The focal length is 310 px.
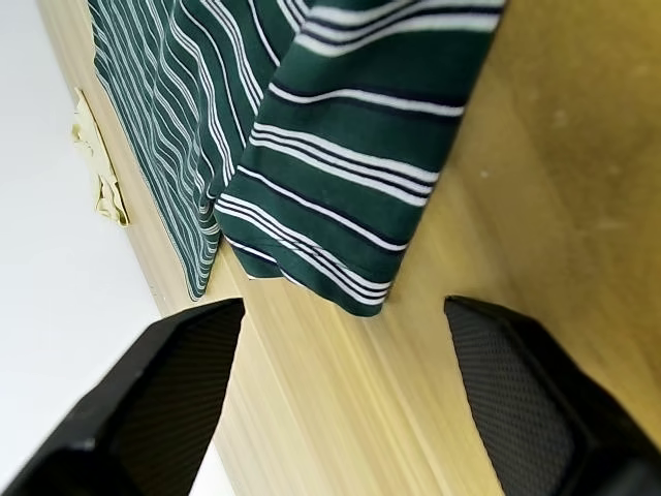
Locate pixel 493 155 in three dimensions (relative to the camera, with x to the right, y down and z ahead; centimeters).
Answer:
(4.1, -2.9, 8.0)

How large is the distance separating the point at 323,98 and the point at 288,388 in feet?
0.636

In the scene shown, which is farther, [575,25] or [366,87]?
[366,87]

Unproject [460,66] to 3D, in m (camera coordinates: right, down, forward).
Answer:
(0.031, -0.050, 0.077)

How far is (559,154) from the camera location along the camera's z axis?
72 mm

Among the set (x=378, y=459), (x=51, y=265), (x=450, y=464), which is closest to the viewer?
(x=450, y=464)

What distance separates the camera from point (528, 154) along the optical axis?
0.076 meters

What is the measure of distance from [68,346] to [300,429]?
57.6 cm

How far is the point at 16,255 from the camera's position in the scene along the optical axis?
55.8 cm

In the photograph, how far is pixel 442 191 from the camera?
0.300 feet

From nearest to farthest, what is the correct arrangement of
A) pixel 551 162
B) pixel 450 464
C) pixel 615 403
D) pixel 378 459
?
1. pixel 615 403
2. pixel 551 162
3. pixel 450 464
4. pixel 378 459

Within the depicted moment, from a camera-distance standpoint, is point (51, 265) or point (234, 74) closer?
point (234, 74)

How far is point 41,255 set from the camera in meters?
0.580

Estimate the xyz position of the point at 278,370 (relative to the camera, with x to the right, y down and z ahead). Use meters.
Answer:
(-0.042, 0.075, 0.232)

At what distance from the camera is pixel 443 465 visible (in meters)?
0.126

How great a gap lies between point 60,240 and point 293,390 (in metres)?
0.643

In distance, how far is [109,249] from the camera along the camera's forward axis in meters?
0.645

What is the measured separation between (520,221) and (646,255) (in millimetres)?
25

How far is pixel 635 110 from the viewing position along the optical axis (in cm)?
6.1

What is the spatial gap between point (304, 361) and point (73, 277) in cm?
63.1

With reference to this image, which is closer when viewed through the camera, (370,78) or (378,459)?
(370,78)

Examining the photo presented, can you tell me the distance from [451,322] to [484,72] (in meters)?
0.066

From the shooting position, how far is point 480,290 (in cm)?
9.3
